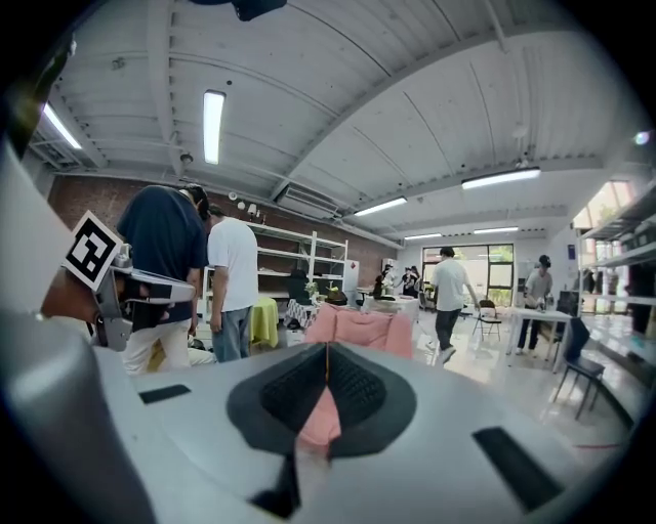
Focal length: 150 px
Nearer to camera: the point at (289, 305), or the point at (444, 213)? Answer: The point at (289, 305).
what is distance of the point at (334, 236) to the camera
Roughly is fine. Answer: About 450 centimetres.
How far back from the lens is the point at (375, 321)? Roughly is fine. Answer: About 96 centimetres.
